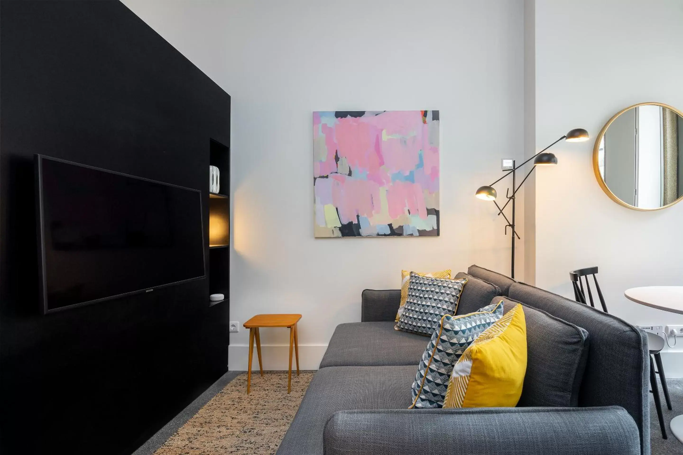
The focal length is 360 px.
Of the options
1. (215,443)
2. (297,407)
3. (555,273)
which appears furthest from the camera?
(555,273)

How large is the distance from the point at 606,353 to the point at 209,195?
8.58ft

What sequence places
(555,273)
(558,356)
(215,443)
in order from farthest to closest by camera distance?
(555,273), (215,443), (558,356)

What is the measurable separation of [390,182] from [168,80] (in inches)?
72.0

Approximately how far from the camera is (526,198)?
3.15 metres

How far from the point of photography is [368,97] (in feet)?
10.5

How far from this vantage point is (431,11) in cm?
317

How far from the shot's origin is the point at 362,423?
0.95 meters

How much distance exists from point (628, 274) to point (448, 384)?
2.62m

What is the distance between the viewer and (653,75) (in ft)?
9.56

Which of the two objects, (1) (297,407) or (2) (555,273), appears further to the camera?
(2) (555,273)

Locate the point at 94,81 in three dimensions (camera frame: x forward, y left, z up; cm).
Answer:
(171, 116, 69)

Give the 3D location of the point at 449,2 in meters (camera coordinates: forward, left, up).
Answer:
(3.16, -0.95, 1.96)

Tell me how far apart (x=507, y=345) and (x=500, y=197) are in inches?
91.4

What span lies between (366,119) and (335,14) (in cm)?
97

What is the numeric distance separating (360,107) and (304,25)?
868 millimetres

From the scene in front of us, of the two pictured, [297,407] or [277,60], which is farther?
[277,60]

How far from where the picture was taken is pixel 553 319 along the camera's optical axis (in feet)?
4.17

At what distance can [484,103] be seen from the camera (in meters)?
3.17

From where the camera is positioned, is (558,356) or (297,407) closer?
(558,356)

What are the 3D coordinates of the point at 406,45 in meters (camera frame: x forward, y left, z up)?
(3.18, -0.57, 1.59)

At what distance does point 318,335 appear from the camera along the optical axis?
10.5 feet

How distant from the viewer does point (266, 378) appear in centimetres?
298
